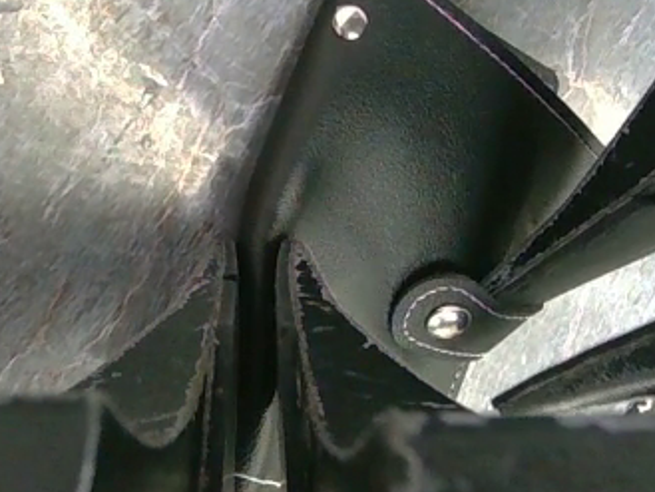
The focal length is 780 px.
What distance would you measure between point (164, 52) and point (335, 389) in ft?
0.25

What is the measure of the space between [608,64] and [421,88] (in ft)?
0.27

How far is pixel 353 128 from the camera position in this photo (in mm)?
155

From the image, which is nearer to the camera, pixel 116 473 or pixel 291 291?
pixel 116 473

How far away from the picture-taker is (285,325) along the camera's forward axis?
0.355ft

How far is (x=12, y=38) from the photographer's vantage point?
117 millimetres

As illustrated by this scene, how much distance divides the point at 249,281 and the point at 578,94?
0.416 ft

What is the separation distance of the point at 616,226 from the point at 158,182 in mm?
84

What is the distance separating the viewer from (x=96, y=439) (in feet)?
0.11

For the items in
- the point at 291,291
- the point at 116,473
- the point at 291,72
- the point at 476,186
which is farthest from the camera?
the point at 476,186

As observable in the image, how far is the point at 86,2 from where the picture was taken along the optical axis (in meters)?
0.12

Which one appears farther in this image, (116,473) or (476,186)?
(476,186)

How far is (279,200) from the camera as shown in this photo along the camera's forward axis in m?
0.15

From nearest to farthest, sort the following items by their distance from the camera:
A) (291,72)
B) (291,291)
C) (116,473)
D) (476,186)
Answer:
(116,473)
(291,291)
(291,72)
(476,186)

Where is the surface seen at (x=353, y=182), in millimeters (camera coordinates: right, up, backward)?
(5, 13, -158)

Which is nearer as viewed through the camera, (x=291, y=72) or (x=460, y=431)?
(x=460, y=431)

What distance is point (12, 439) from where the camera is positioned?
0.108ft

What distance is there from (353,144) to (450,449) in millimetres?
125

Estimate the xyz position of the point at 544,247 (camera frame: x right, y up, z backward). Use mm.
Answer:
(42, 0, -157)

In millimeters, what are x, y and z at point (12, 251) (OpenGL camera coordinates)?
(-52, -1, -127)

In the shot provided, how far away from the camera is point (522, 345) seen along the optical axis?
8.85 inches

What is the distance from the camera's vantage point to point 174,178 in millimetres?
142
